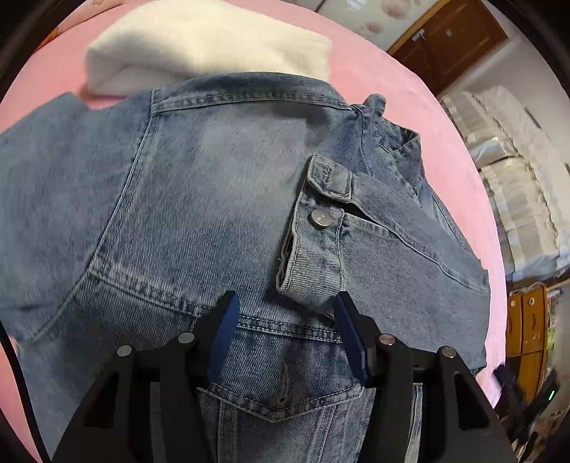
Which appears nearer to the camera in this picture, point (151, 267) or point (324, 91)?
point (151, 267)

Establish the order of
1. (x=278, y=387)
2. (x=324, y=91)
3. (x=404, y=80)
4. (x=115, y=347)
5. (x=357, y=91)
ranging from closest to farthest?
(x=115, y=347)
(x=278, y=387)
(x=324, y=91)
(x=357, y=91)
(x=404, y=80)

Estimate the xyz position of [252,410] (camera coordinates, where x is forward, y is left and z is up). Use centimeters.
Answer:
(10.3, 1.9, -10.2)

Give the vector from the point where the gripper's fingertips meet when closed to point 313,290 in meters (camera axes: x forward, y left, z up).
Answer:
(0.004, -0.018, 0.005)

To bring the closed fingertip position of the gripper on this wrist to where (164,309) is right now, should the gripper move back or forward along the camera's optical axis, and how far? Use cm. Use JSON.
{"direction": "back", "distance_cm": 2.7}

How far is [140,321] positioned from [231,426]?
0.268 ft

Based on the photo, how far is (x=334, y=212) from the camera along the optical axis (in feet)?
0.57

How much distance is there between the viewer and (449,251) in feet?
0.84

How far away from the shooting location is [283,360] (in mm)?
123

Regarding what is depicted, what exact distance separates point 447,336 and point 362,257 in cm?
17.5

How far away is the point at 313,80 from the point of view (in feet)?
0.50

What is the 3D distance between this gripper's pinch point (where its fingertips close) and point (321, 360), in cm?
5.3

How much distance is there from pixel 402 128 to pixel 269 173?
25.1 cm

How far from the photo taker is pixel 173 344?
0.07 metres

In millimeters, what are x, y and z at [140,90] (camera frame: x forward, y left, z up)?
(137, 135, 143)

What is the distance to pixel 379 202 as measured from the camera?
200mm

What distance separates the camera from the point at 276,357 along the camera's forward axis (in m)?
0.12

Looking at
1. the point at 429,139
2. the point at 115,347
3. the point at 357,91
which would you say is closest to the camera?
the point at 115,347

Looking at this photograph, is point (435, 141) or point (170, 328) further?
point (435, 141)

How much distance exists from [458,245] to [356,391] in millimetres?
295

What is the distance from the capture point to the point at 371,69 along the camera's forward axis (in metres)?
0.45

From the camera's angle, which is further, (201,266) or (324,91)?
(324,91)

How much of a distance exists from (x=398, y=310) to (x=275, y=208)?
14.2cm

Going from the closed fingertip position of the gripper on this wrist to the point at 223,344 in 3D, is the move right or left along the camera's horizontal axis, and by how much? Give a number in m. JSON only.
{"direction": "left", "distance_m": 0.026}

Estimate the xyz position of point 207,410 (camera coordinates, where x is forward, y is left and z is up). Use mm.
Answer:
(94, 44, -97)

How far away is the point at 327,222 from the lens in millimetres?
162

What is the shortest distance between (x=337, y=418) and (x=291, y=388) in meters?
0.05
